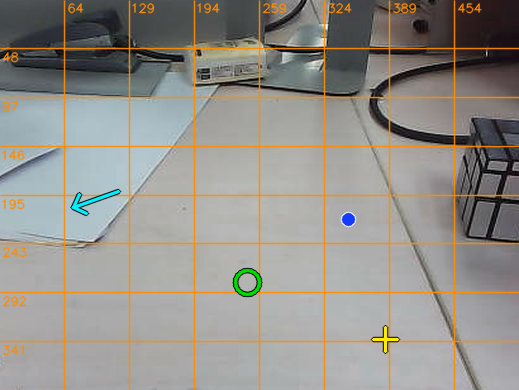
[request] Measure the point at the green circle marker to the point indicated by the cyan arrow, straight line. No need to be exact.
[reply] 6 inches
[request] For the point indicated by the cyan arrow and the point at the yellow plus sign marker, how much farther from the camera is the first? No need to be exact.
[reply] 4 inches
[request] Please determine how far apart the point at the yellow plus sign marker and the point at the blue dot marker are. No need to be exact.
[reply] 4 inches
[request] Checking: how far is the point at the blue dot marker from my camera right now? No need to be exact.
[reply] 15 inches
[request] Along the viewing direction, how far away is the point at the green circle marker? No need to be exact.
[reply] 13 inches
